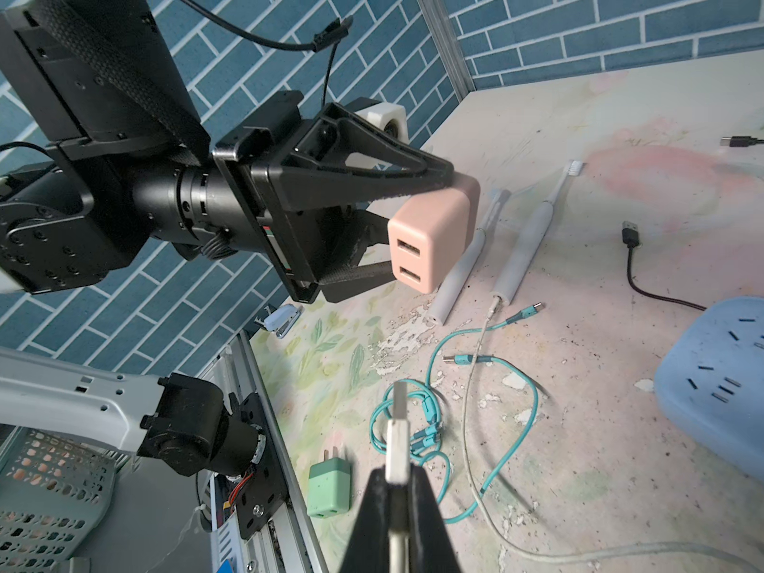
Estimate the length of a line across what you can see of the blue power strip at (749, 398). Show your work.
True size ≈ 10.9 cm
Edges: (749, 297), (749, 474)
Size in pixels = 474 - 297 = 177 px
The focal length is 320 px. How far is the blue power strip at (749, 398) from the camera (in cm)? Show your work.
Distance from the camera = focal length * true size / size in pixels = 320 * 10.9 / 177 = 19.7 cm
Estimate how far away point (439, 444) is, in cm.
31.5
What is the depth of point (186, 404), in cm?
36.7
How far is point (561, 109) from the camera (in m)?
0.509
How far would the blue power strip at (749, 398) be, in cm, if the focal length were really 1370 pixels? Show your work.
Distance from the camera = focal length * true size / size in pixels = 1370 * 10.9 / 177 = 84.4 cm
